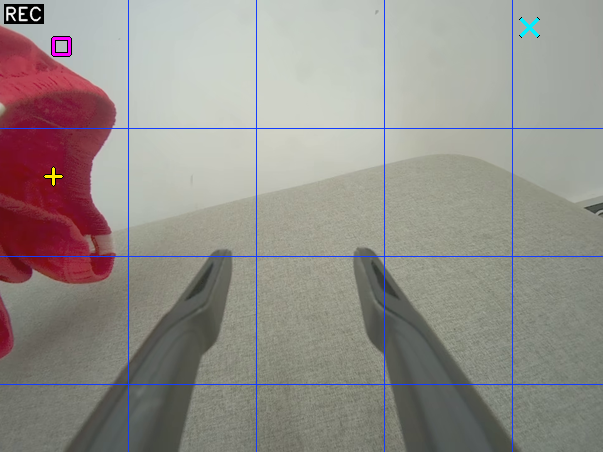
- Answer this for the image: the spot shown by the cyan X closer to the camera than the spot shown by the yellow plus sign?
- No
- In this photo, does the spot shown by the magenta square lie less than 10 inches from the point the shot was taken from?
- No
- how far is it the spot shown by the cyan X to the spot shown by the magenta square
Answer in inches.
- 28.9 inches
